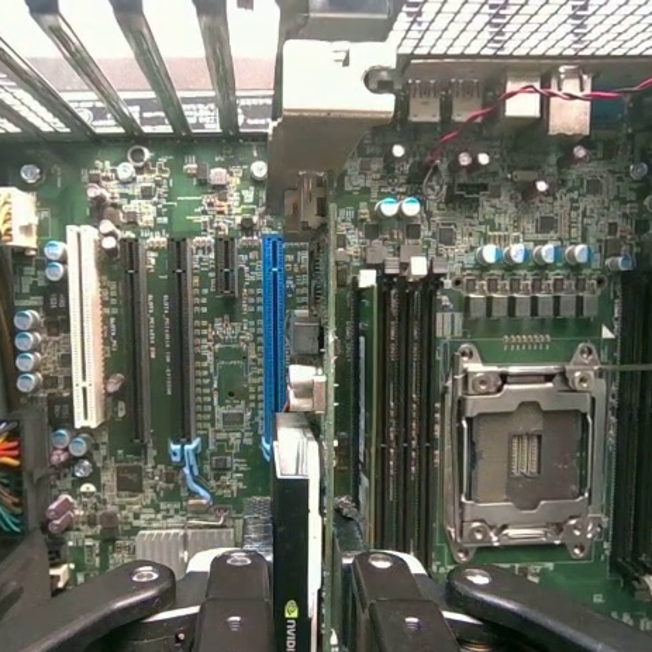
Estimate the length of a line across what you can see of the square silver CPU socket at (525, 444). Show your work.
Actual size: about 8.4 cm
Endpoints: (525, 365), (525, 544)
Size in the image = 544 - 365 = 179 px
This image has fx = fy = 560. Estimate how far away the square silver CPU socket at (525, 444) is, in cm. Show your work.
Distance = focal length * actual size / size in the image = 560 * 8.4 / 179 = 26.3 cm
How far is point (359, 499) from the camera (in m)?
0.251
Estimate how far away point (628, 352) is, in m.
0.253
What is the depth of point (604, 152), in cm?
24.6
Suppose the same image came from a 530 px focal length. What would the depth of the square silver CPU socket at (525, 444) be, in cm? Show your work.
Distance = focal length * actual size / size in the image = 530 * 8.4 / 179 = 24.9 cm
